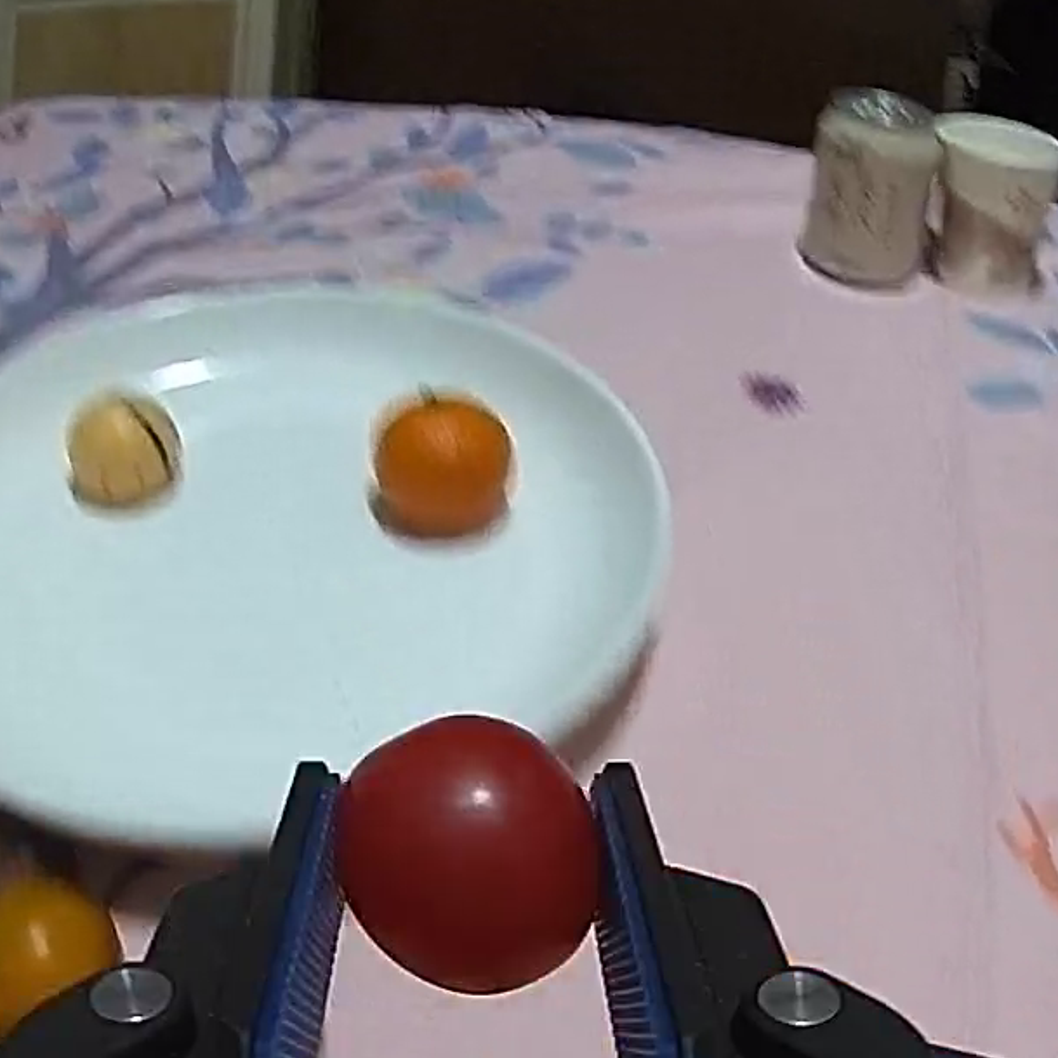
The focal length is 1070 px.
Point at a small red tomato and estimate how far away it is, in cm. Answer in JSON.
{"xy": [466, 843], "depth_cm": 10.5}
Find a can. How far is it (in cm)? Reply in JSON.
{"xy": [872, 153], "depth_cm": 47.4}
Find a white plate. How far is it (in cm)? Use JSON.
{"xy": [99, 671], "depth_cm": 30.6}
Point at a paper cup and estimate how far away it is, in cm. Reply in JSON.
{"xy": [1006, 169], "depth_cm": 46.1}
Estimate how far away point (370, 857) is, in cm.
10.7
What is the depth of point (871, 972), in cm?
23.8
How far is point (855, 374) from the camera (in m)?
0.454
